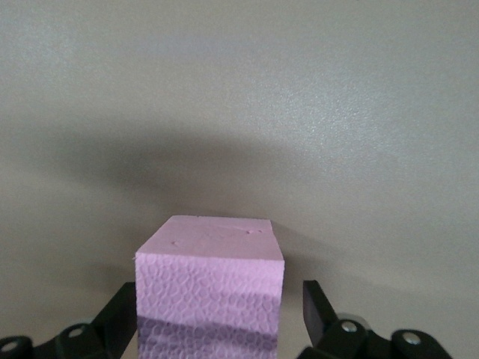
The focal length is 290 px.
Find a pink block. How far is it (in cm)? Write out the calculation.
Pixel: (210, 271)
Endpoints: (136, 287), (281, 287)
Size in pixels = 281 - 136 = 145 px
Physical size ≈ 5.6 cm
Distance = focal length · physical size / size in pixels = 290 · 5.6 / 145 = 11.2 cm
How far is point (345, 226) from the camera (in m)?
0.170
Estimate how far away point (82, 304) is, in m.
0.181
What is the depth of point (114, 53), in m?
0.159
